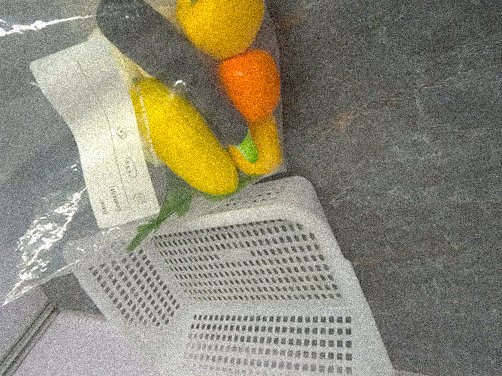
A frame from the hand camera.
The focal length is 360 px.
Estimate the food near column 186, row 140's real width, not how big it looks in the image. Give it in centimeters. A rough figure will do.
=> 4 centimetres
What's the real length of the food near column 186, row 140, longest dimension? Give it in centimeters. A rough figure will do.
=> 10 centimetres
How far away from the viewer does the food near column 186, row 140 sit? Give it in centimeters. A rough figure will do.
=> 26 centimetres
